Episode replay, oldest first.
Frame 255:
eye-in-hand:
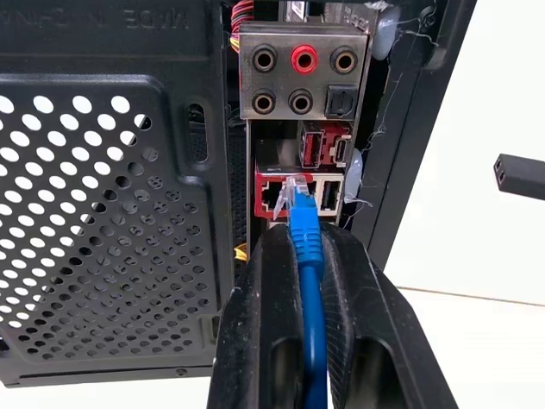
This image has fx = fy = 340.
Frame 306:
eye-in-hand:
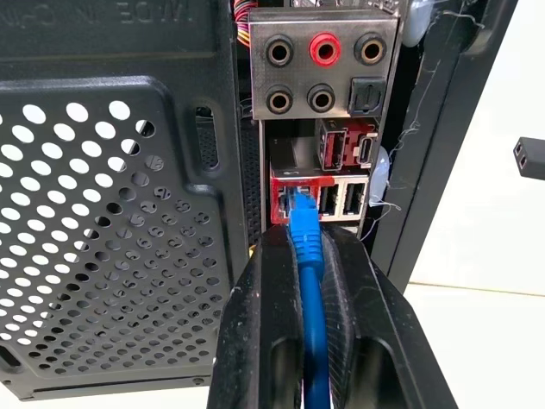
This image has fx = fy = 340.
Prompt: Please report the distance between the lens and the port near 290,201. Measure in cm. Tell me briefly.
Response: Looks like 11.0 cm.

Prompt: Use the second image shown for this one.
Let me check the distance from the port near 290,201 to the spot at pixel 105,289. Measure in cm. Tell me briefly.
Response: ~8.6 cm

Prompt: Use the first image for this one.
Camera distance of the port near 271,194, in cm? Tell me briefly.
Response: Looks like 13.3 cm.

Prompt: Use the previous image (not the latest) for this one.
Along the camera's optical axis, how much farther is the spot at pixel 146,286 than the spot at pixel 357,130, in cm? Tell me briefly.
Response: That's about 3.4 cm.

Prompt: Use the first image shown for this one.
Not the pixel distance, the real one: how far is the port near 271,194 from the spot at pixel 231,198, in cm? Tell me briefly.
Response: About 1.5 cm apart.

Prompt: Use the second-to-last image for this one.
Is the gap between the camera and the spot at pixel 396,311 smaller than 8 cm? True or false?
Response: true

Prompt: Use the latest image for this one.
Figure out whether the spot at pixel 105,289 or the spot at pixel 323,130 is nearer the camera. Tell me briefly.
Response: The spot at pixel 323,130 is closest.

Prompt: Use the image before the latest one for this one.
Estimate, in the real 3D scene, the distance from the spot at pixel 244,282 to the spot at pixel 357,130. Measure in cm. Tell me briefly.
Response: Roughly 7.3 cm.

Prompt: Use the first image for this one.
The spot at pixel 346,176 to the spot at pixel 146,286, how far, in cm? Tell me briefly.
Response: They're about 10.0 cm apart.

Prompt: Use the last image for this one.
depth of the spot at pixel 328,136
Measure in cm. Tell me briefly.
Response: The spot at pixel 328,136 sits about 10.8 cm away.

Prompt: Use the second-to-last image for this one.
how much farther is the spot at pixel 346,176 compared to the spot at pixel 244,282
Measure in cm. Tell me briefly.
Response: Close to 5.7 cm.

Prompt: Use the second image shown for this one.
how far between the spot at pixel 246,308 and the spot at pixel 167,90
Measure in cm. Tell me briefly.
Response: approx 6.3 cm

